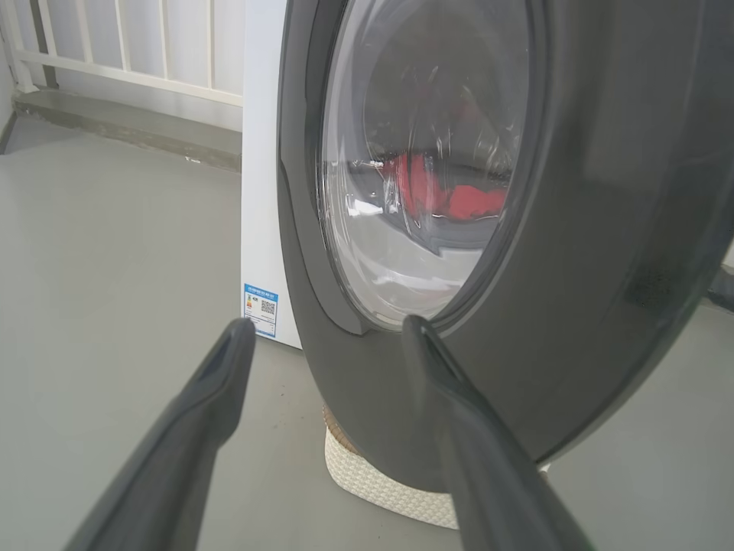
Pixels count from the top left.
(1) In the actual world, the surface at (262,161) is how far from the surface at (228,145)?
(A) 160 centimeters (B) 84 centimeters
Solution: (B)
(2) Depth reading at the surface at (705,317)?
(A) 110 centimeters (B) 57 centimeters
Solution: (A)
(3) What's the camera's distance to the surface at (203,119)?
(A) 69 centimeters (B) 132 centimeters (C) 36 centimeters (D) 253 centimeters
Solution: (B)
